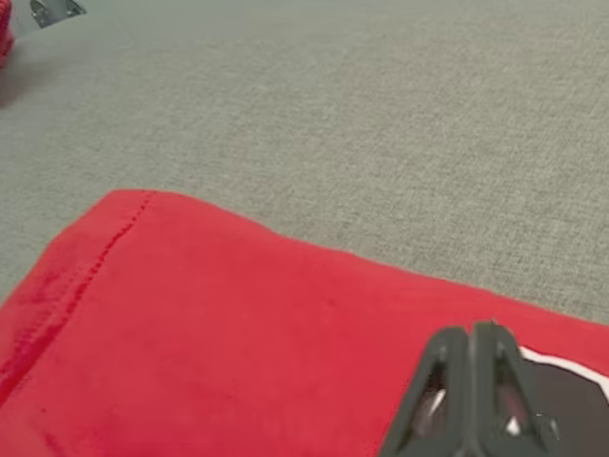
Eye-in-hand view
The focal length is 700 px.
depth of the surface at 23,348	0.21m
depth of the garment at 176,375	0.19m
depth of the surface at 87,200	0.33m
depth of the surface at 207,71	0.40m
depth of the surface at 419,104	0.30m
depth of the surface at 156,138	0.35m
spatial distance the surface at 513,249 to the garment at 176,375	0.11m
